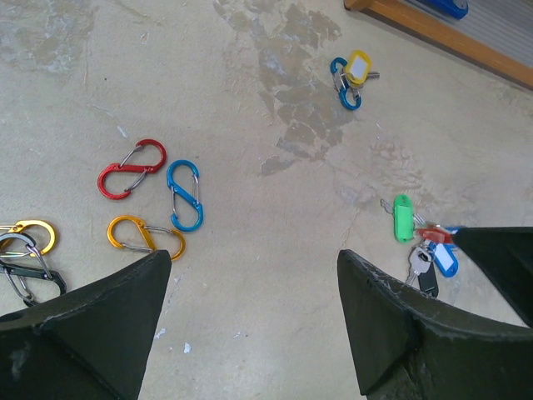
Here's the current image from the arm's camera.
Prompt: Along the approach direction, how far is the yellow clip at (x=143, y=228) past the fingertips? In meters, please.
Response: Approximately 0.053 meters

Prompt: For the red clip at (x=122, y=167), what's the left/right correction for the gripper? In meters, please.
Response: 0.090 meters left

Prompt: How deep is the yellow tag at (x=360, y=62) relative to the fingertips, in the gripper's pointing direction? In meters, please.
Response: Approximately 0.227 meters

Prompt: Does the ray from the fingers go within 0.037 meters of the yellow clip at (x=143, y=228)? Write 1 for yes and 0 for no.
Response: 0

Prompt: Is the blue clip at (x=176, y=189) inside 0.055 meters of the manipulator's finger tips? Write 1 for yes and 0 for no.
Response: 0

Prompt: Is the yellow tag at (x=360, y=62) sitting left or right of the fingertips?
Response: Right

